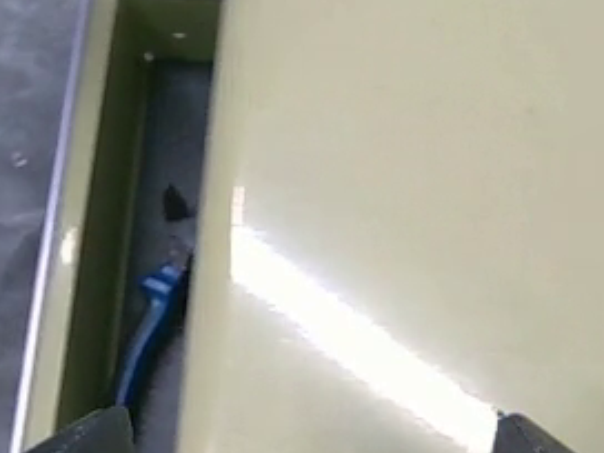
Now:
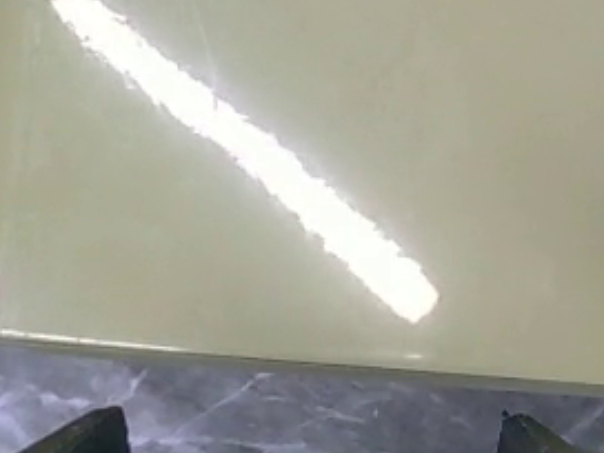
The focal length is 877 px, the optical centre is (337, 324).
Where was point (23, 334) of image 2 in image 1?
out of view
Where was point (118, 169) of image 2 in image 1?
out of view
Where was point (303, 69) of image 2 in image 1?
out of view
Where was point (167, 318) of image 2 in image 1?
out of view
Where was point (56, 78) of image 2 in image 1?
out of view
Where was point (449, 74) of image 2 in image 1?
out of view
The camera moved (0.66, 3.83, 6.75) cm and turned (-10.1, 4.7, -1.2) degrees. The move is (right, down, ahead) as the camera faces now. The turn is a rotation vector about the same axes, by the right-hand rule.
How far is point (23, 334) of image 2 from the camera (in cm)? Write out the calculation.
In image 1: out of view, so can't triangulate
Estimated depth ≈ 15.1 cm
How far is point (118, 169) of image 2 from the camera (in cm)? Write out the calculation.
In image 1: out of view, so can't triangulate
Estimated depth ≈ 15.2 cm
